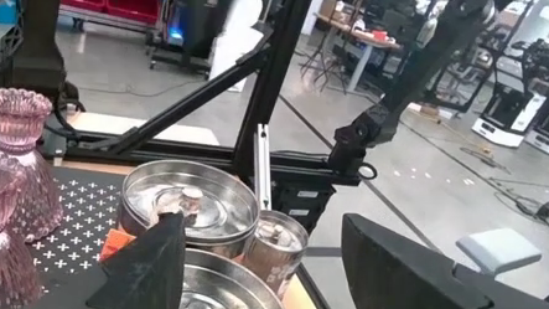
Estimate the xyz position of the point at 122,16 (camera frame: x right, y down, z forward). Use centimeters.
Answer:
(-144.3, -130.1, 368.0)

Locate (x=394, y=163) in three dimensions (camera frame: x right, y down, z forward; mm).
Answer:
(993, 75, 3485)

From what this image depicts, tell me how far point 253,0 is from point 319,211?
3.19 meters

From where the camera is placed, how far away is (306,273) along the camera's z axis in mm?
547

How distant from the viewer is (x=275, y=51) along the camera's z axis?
2.085ft

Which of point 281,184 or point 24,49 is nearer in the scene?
point 24,49

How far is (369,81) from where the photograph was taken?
191.39 inches

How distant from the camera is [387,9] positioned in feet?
15.43

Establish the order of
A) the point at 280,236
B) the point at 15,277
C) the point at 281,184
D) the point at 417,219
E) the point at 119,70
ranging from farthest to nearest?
the point at 119,70 > the point at 417,219 > the point at 281,184 > the point at 280,236 > the point at 15,277

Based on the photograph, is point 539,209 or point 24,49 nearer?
point 24,49

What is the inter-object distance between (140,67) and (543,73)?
435.9 cm

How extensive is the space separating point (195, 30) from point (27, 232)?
7.05 inches

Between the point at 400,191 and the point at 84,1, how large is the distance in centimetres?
313.1

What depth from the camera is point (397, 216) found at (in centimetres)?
265.3

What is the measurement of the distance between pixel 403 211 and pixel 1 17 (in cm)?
342.0

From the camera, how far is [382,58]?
4798 millimetres

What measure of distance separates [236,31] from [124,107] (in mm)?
1312

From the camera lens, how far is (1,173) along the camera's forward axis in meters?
0.18

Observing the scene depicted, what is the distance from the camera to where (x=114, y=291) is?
6.1cm

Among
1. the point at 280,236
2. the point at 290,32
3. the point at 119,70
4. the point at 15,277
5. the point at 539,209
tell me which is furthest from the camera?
the point at 539,209

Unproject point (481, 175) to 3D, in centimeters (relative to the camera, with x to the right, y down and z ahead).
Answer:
(193.8, 20.3, 400.3)

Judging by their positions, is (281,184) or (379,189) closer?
(281,184)

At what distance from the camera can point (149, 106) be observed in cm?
291.3
